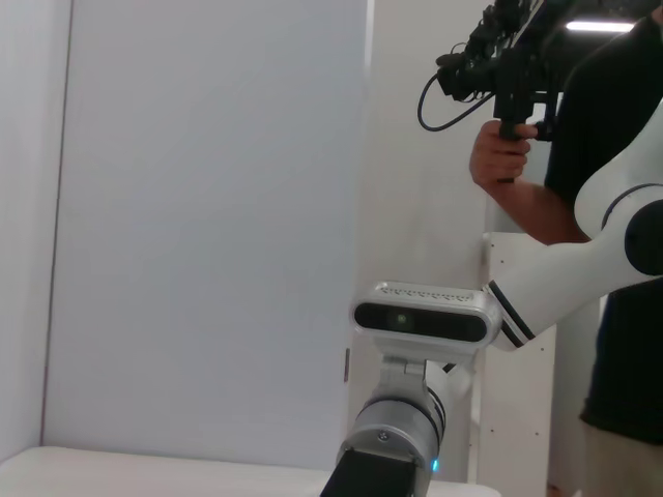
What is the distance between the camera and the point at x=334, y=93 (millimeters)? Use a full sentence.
The estimated depth of the point at x=334, y=93 from the camera is 797 millimeters.
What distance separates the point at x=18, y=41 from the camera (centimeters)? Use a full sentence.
The range from the camera to the point at x=18, y=41 is 71 centimeters.
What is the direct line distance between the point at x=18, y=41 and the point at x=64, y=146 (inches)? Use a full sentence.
The distance separating the point at x=18, y=41 and the point at x=64, y=146 is roughly 6 inches.
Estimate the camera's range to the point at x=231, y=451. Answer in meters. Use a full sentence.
In camera coordinates, the point at x=231, y=451 has a depth of 0.79 meters.
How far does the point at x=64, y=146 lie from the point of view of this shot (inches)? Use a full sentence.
The point at x=64, y=146 is at a depth of 32 inches.
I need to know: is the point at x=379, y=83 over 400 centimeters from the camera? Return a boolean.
False
